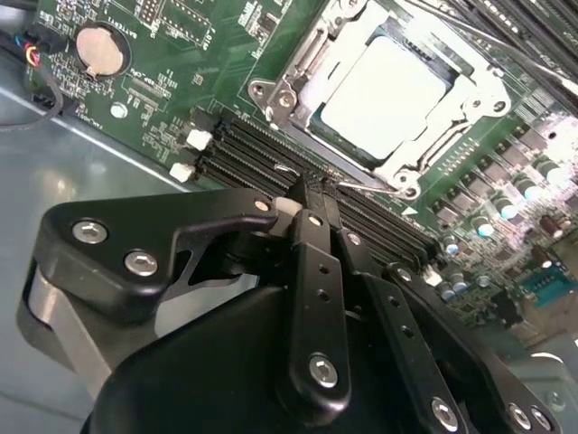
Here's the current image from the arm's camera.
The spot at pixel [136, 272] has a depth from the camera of 67 mm.
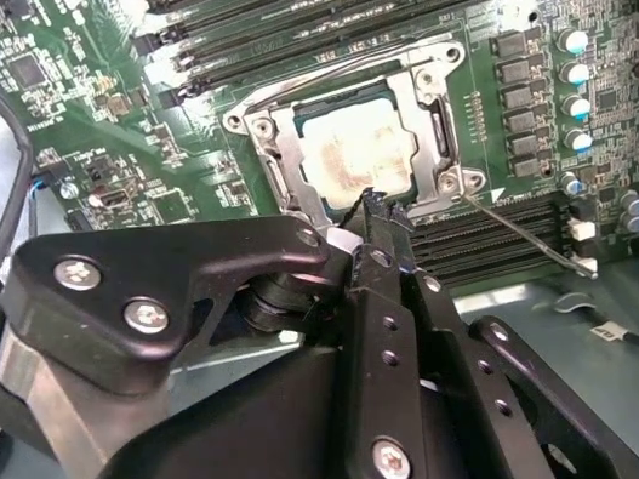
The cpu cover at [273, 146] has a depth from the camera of 208 mm.
